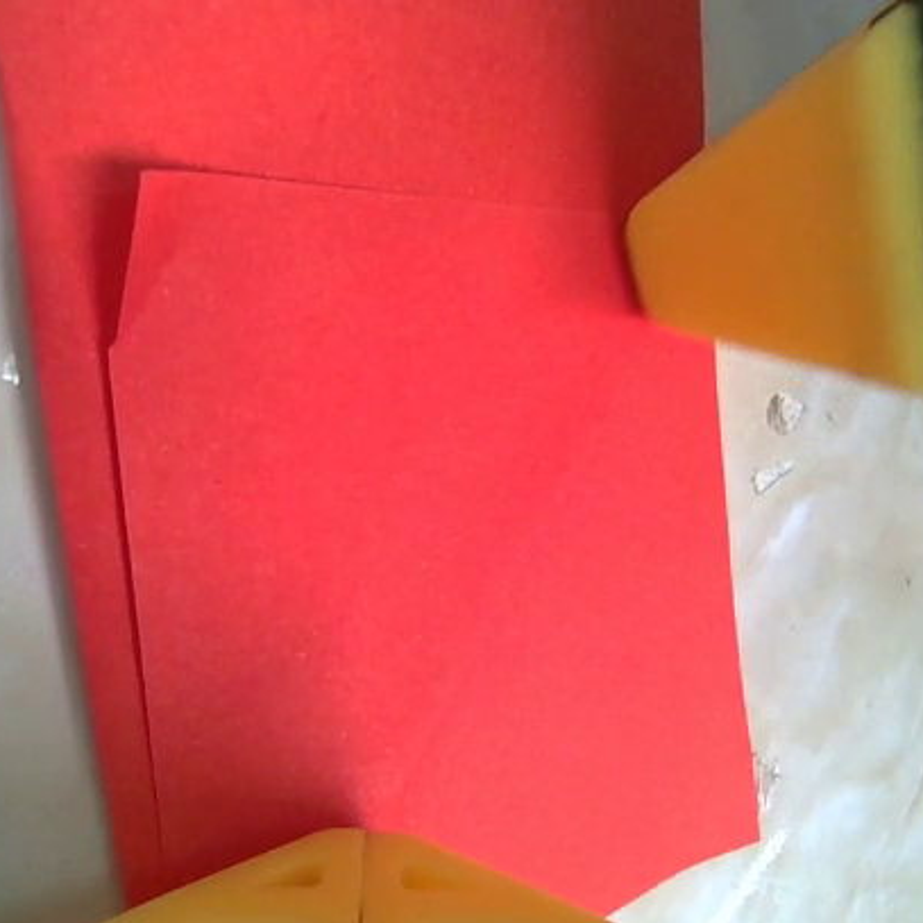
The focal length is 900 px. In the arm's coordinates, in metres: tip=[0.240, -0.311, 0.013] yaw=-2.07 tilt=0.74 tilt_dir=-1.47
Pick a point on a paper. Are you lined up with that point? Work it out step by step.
Paper: at (416, 522)
Spot straight below the gripper: (347, 870)
Offset right in the image ≈ 0.008 m
Offset up in the image ≈ 0.037 m
Image right, in the arm's axes = (cos(yaw), sin(yaw)) = (cos(-2.07), sin(-2.07)) = (-0.479, -0.878)
Image up, in the arm's axes = (-sin(yaw), cos(yaw)) = (0.878, -0.479)
Move = offset right * image right + offset up * image up = 0.008 * (-0.479, -0.878) + 0.037 * (0.878, -0.479) = (0.029, -0.025) m
Target = tip + move = (0.240, -0.311) + (0.029, -0.025) = (0.269, -0.336) m
Distance to move = sqrt(0.029^2 + (-0.025)^2) = 0.038 m
Lined up (within 0.02 m)? 0.038 >= 0.02, so no
